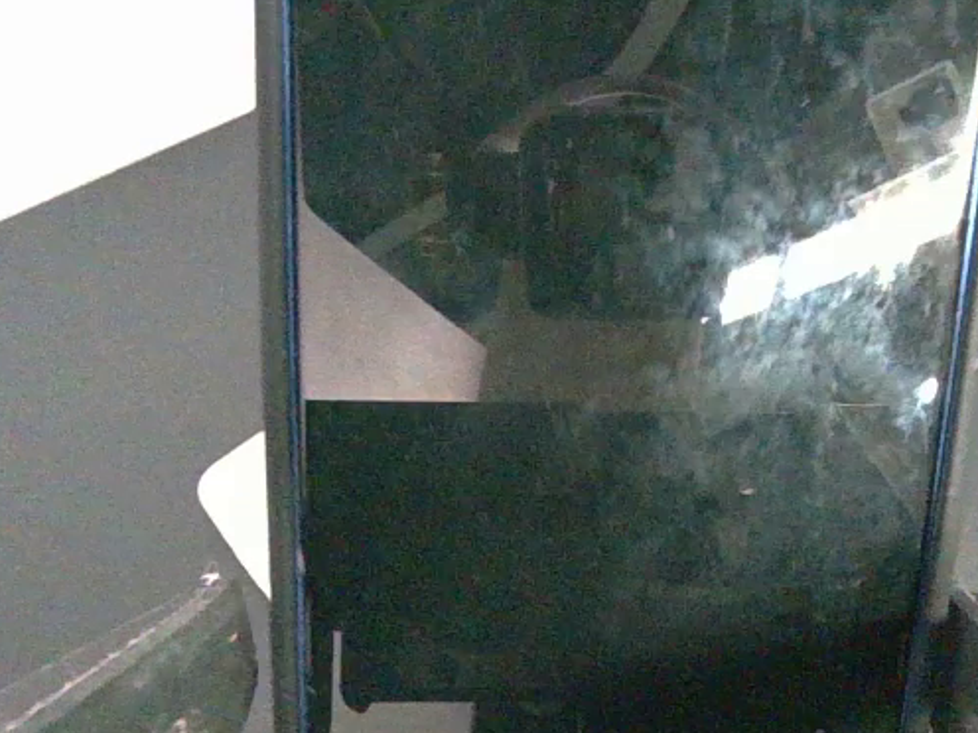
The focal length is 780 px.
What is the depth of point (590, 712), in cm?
9.1
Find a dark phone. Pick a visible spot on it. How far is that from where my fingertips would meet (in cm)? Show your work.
Where the fingertips would meet: pixel (589, 631), depth ≈ 9.6 cm
Dark phone: pixel (618, 278), depth ≈ 8.0 cm
Forward = object depth - fingertip depth = 8.0 - 9.6 = -1.6 cm
Right of the fingertips ≈ 0.3 cm
Down from the fingertips ≈ -4.2 cm
Straight-line distance = √(forward² + right² + down²) = √((-1.6)² + 0.3² + (-4.2)²) = 4.5 cm
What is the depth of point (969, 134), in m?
0.078
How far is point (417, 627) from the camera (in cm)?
8.9
